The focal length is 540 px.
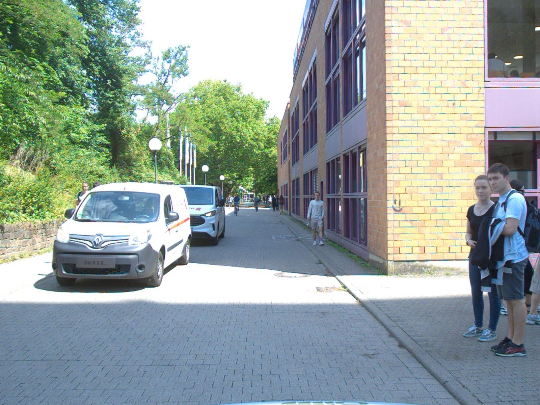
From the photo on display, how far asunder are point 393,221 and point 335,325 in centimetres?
423

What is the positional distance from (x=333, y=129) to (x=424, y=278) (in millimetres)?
9066

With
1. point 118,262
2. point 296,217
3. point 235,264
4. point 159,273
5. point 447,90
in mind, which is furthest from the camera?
point 296,217

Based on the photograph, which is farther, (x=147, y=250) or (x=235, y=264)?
(x=235, y=264)

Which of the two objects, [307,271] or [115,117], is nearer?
[307,271]

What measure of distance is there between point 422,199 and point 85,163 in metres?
15.6

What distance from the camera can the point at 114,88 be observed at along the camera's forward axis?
34.2 metres

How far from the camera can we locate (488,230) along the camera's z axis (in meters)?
5.17

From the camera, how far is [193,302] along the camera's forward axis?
8.42 metres

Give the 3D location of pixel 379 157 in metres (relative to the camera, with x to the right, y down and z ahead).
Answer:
(2.31, -0.90, 11.36)

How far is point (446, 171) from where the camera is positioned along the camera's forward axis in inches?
419

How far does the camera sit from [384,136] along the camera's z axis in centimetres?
1092

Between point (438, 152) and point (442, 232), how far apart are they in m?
1.51

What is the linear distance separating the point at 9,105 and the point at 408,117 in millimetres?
10519

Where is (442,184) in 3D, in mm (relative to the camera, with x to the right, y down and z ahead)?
(3421, -346, 10669)

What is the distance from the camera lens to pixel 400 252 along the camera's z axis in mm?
10674

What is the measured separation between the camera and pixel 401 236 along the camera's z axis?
420 inches

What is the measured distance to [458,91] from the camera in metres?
10.6

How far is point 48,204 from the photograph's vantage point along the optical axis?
623 inches

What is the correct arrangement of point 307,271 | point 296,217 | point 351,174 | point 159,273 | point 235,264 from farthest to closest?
point 296,217, point 351,174, point 235,264, point 307,271, point 159,273

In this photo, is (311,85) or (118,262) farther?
(311,85)

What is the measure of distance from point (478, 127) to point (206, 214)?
31.1 ft

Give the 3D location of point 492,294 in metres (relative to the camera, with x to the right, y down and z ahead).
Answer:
(2.23, 0.88, 5.37)
